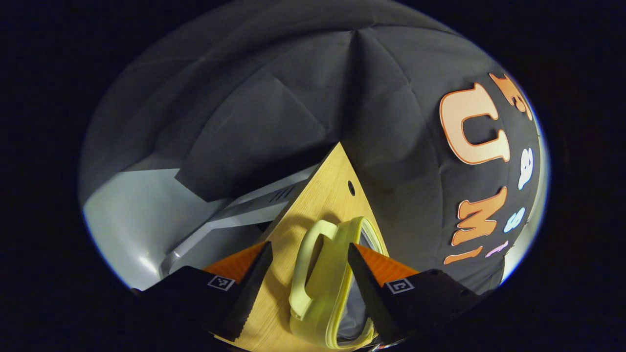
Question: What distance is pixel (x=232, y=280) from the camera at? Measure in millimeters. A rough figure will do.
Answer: Approximately 65 millimetres.

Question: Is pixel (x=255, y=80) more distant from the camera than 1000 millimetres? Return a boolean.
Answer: False

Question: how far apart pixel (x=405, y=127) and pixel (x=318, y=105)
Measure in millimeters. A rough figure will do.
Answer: Approximately 303 millimetres.

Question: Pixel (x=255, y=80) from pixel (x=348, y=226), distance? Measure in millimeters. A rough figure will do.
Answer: Approximately 559 millimetres.

